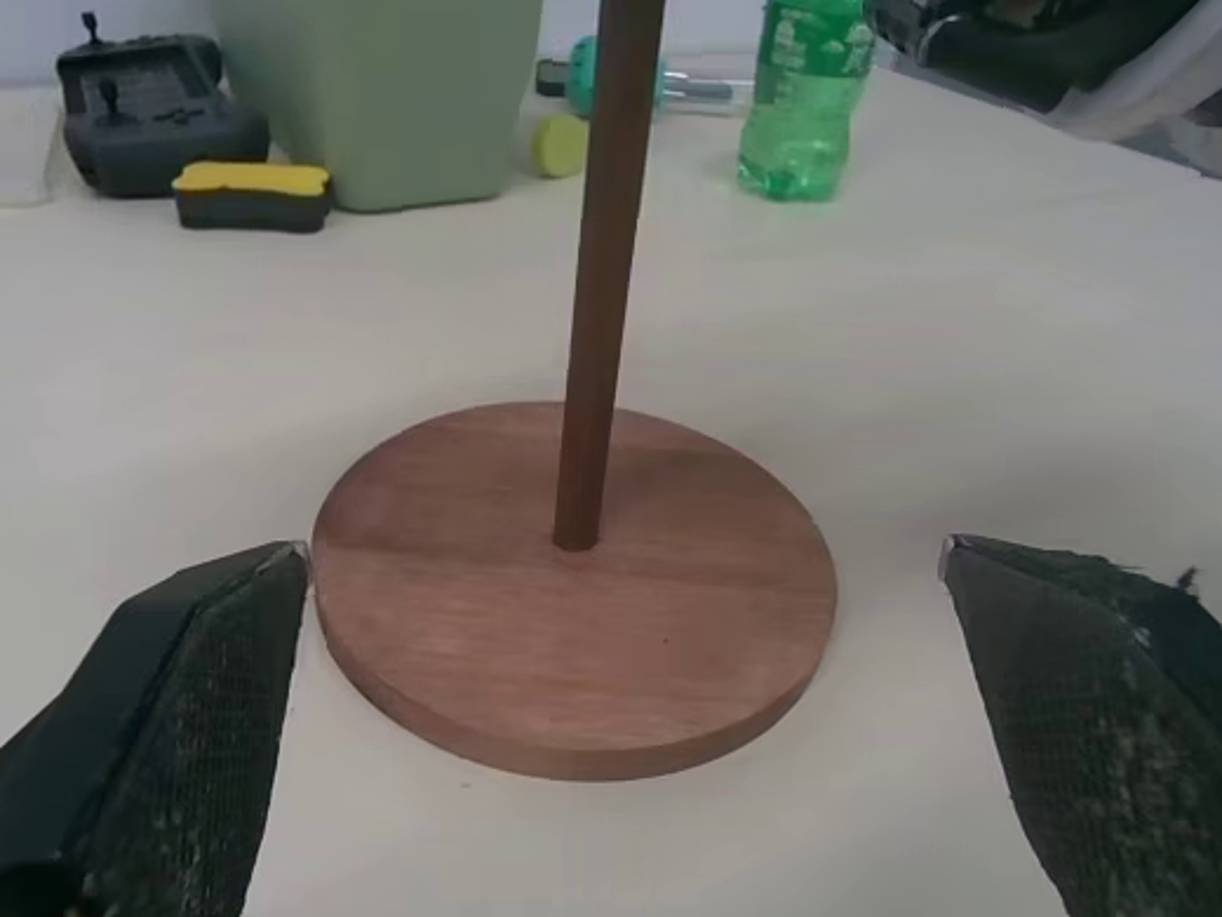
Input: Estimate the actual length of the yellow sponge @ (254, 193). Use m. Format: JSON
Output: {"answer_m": 0.071}
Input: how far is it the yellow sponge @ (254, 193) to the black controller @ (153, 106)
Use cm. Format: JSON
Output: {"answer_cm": 9.9}
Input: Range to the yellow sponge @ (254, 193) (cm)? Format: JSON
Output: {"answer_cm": 43.3}
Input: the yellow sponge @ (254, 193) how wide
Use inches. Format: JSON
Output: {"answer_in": 1.3}
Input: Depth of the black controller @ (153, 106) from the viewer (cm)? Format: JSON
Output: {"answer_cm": 47.6}
